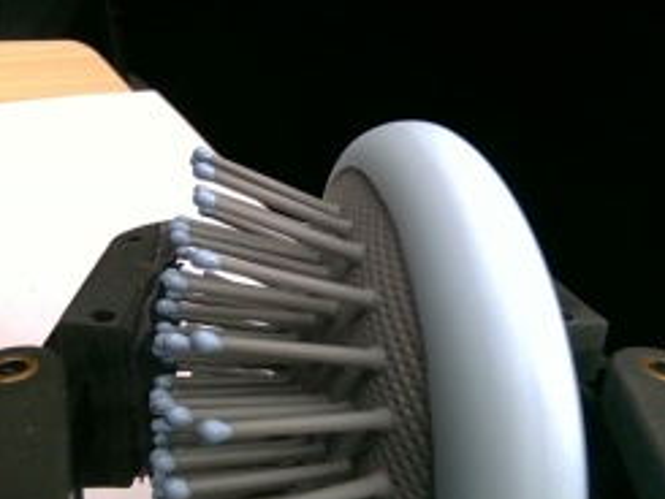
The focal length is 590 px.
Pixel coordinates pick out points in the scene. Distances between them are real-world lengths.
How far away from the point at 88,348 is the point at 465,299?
0.05m

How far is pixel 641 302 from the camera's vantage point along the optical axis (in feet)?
3.21

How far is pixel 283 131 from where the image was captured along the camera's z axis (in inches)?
47.00

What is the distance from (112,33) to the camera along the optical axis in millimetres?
1291

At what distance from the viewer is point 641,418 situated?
6.7cm

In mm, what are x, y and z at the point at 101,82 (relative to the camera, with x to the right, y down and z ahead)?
(-222, -161, 551)

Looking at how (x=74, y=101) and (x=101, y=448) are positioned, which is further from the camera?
(x=74, y=101)

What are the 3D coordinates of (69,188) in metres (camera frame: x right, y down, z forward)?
(-0.192, -0.045, 0.413)

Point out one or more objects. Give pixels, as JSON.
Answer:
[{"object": "grey bristles", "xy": [264, 353]}]

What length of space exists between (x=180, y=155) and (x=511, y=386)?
489 millimetres

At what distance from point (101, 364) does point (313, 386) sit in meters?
0.03

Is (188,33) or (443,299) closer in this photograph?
(443,299)

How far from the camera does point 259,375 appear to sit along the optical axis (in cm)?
8.2

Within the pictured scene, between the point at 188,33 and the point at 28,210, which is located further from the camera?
the point at 188,33

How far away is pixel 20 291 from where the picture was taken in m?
0.34

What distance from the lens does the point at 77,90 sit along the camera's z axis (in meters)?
0.52

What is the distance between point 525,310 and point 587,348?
22mm

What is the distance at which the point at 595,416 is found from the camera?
0.08 m
